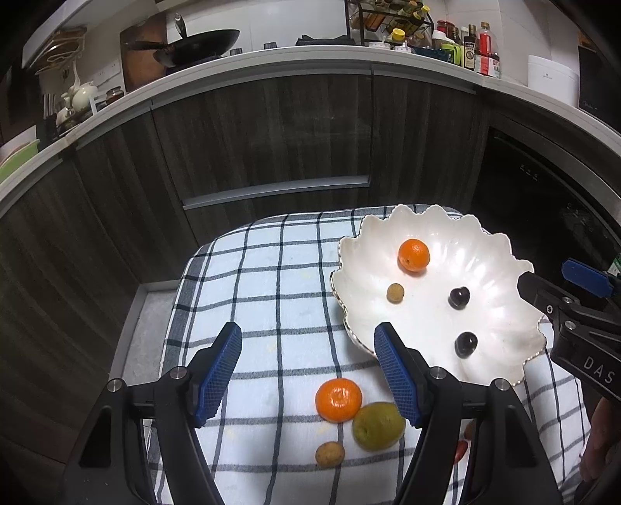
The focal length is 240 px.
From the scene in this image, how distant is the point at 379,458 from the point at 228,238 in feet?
1.31

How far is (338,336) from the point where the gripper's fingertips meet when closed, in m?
0.15

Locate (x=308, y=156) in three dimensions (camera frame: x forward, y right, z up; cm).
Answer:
(61.6, 0.3, 30.1)

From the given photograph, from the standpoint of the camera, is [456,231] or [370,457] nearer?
[370,457]

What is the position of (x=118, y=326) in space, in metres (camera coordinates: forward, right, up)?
(0.695, -0.743, -0.243)

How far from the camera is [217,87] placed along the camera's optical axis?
44.2 centimetres

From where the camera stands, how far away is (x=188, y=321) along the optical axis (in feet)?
0.95

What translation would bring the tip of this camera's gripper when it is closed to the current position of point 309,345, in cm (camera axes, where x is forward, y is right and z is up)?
(13.3, 0.3, -5.8)

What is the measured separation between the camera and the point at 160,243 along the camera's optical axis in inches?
29.93

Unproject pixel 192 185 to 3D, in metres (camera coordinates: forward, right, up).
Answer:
(0.631, -0.347, 0.238)

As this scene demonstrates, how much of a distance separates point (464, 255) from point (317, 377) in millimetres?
281

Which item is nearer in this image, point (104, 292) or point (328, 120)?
point (328, 120)

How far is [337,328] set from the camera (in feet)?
0.91

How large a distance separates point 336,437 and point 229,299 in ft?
0.73

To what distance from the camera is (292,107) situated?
51.2 cm

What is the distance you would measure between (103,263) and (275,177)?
0.72 metres

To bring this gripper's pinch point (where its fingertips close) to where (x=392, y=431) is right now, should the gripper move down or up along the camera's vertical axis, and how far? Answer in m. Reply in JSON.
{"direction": "down", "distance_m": 0.105}

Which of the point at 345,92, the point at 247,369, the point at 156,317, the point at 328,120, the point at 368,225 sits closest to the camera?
the point at 247,369

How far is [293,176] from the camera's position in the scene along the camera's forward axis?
657 millimetres

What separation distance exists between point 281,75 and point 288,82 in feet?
0.09

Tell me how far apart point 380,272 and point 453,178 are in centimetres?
62.2

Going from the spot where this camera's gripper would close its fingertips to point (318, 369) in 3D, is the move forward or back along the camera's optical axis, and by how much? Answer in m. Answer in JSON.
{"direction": "forward", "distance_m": 0.111}

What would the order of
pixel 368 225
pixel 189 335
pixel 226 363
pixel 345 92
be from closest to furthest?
pixel 226 363, pixel 189 335, pixel 368 225, pixel 345 92

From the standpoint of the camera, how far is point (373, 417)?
0.17m

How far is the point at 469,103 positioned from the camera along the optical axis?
483 mm

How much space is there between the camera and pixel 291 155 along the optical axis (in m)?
0.61
